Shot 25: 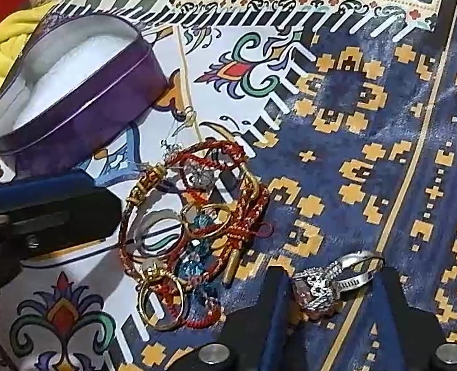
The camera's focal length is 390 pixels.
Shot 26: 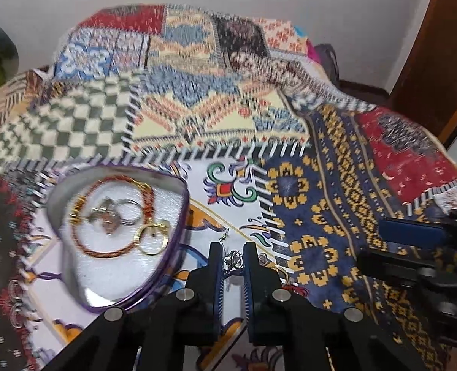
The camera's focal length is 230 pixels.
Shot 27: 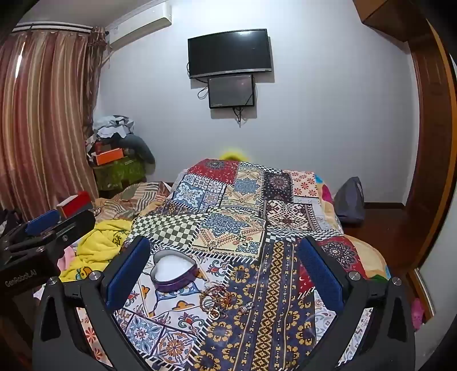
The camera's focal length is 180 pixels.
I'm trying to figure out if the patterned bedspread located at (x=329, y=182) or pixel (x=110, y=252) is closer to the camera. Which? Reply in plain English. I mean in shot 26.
Pixel (x=110, y=252) is in front.
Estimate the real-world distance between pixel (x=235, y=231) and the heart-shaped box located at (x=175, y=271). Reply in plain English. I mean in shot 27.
That's roughly 18.4 cm.
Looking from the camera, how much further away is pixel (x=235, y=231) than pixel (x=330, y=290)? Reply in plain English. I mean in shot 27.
Just about 37.7 cm.
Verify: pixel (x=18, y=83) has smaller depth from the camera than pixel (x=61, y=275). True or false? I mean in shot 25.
false
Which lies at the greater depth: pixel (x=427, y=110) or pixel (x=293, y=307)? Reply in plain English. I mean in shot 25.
Probably pixel (x=427, y=110).
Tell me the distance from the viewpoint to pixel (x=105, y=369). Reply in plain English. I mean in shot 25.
12.5 cm or so.
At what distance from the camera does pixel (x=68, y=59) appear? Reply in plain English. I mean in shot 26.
Around 34.8 cm.
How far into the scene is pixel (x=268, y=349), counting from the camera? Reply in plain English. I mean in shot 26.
I'd estimate 11.4 cm.
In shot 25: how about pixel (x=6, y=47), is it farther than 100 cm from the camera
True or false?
false
